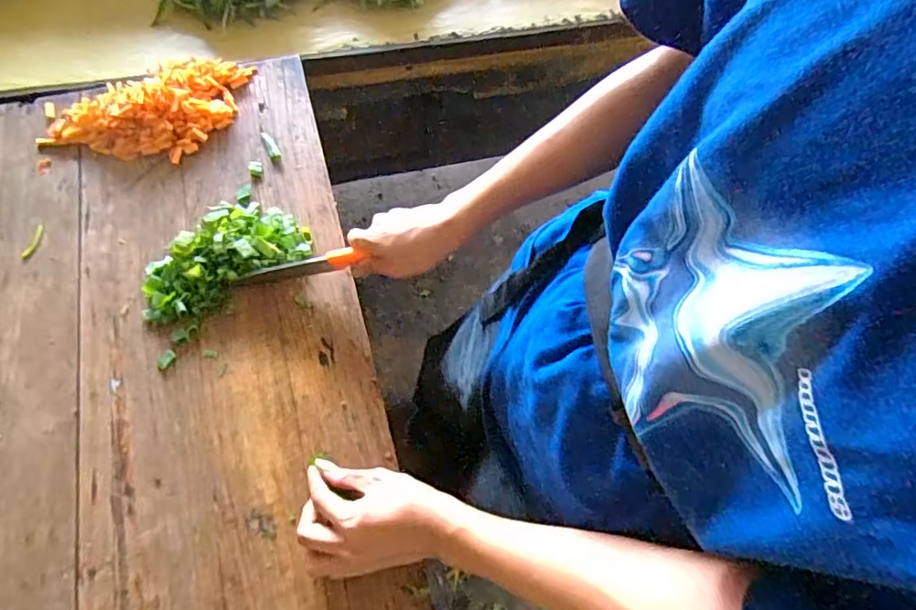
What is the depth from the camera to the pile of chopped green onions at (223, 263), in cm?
59.2
